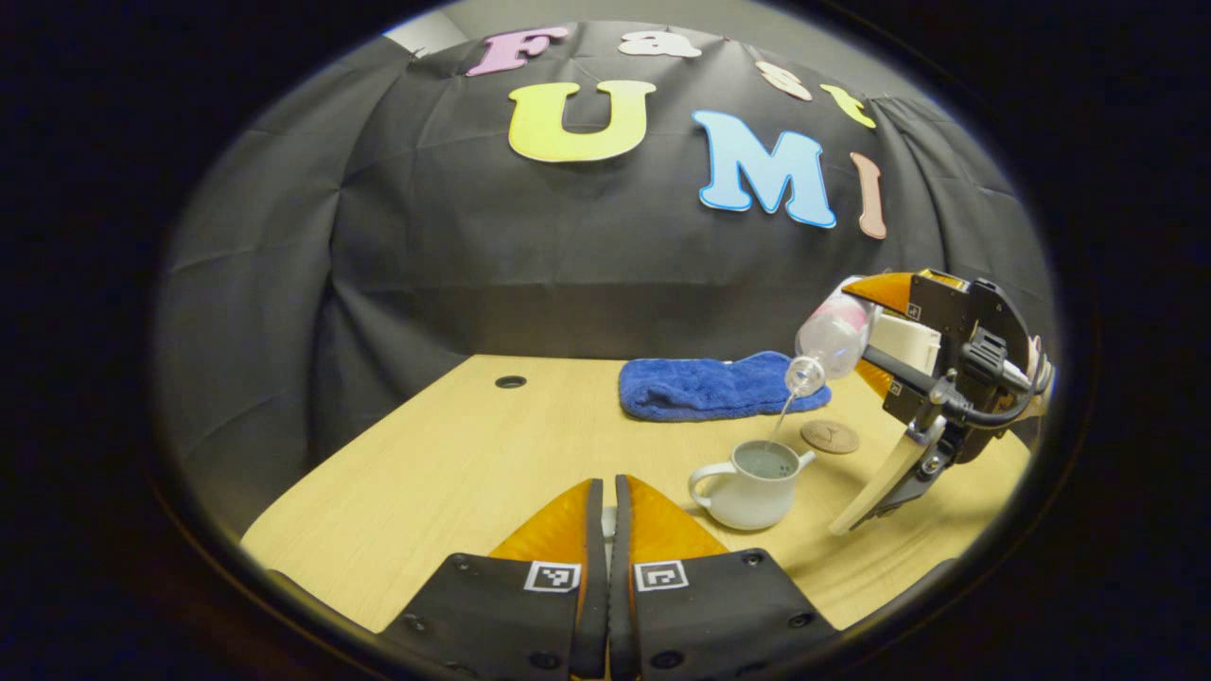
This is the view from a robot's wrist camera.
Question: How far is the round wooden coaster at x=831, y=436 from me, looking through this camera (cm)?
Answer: Estimated at 32.0 cm.

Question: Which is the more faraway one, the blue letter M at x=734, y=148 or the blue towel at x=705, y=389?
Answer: That's the blue letter M.

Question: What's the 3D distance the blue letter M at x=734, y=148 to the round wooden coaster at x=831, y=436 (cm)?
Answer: My estimate is 71.5 cm.

